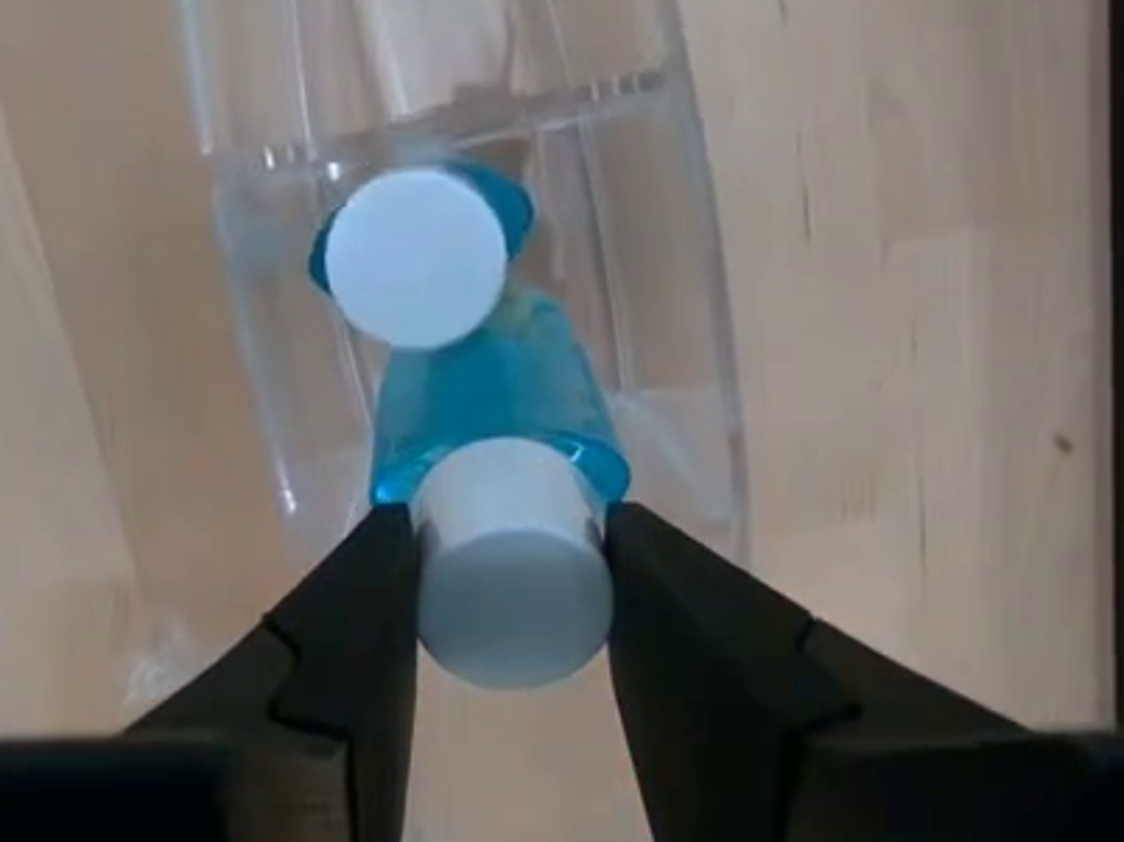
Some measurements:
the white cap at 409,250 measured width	2.2 centimeters.
